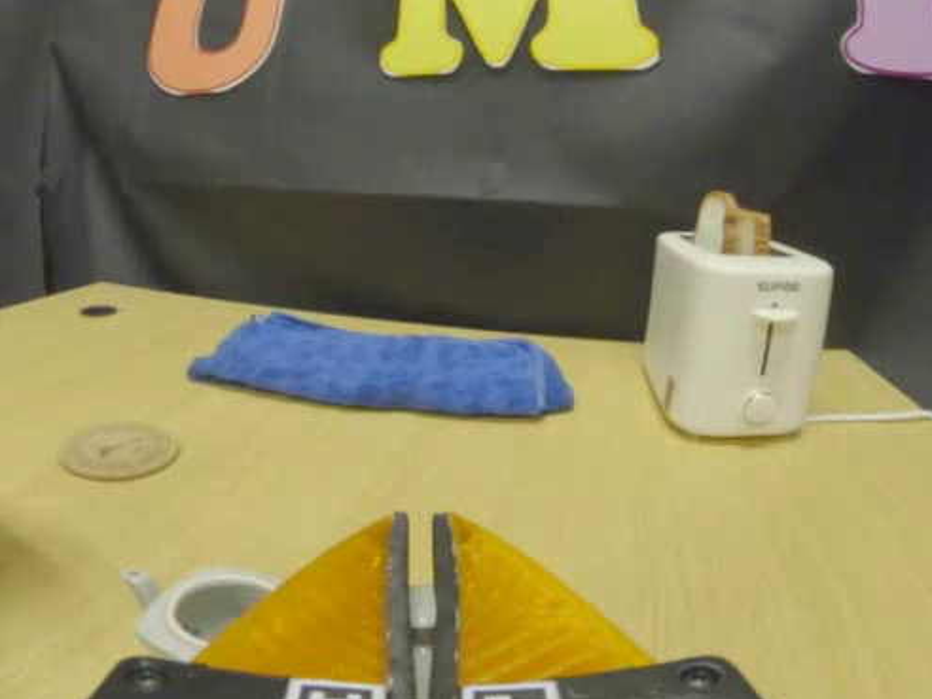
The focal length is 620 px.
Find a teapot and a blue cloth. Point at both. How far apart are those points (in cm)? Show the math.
Teapot: pixel (197, 607), depth ≈ 19.2 cm
Blue cloth: pixel (387, 366), depth ≈ 59.6 cm
Difference across the image ≈ 7.6 cm
Depth difference = 59.6 − 19.2 = 40.4 cm
Total distance = √(difference across the image² + depth difference²) = √(7.6² + 40.4²) = 41.1 cm
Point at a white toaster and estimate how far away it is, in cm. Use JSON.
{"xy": [735, 334], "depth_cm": 43.8}
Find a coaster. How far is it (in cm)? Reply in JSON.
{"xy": [118, 449], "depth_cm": 41.8}
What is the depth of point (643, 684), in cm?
6.7
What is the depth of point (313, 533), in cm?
34.1
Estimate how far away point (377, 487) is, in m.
0.401
